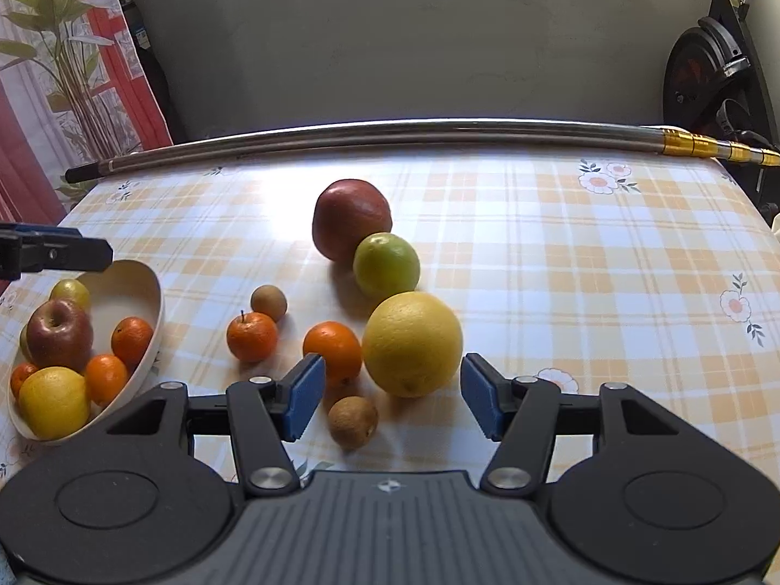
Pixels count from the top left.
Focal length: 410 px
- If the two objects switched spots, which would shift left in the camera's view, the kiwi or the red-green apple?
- The kiwi.
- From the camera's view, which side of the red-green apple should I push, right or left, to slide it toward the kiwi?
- Left.
